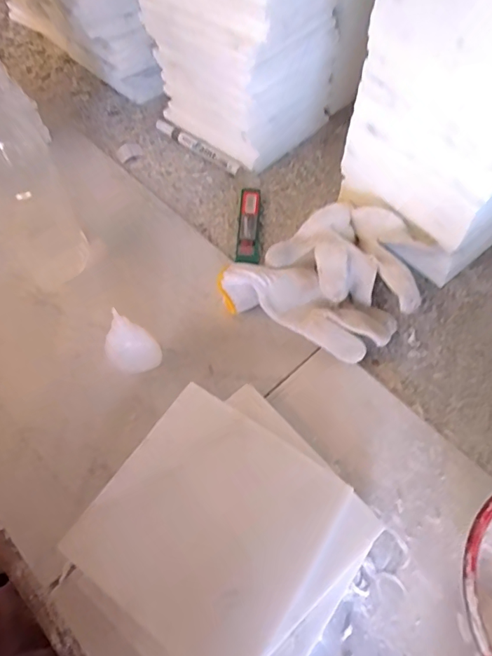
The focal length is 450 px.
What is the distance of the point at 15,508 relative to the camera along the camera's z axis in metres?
0.363

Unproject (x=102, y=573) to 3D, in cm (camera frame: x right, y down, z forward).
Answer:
(-10.0, 17.1, 31.5)

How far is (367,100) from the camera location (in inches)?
16.18

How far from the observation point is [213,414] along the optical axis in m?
0.364

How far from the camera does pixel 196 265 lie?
1.585 ft

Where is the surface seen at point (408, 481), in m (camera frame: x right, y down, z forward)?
(0.131, 0.124, 0.366)

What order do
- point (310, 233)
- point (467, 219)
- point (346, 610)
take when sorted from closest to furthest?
point (346, 610), point (467, 219), point (310, 233)

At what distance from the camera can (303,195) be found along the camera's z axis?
1.802 ft

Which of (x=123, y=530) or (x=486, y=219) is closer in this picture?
(x=123, y=530)

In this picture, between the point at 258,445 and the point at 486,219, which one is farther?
the point at 486,219

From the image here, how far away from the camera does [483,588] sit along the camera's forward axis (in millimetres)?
299

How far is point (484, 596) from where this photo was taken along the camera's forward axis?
0.972ft

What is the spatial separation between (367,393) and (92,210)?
1.182 feet

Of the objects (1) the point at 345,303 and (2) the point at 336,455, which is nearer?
(2) the point at 336,455

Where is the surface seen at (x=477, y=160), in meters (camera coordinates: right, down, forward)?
(0.184, -0.133, 0.360)

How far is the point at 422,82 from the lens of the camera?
35.7 cm

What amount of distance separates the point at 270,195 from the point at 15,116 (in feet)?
0.961

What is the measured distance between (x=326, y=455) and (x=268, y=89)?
38.7 centimetres

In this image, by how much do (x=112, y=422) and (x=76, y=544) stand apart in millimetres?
100

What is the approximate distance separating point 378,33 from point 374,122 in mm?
73

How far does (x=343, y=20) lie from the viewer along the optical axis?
0.518 meters

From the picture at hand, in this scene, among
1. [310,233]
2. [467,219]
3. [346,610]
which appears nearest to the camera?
[346,610]

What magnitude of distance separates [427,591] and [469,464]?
10.8cm
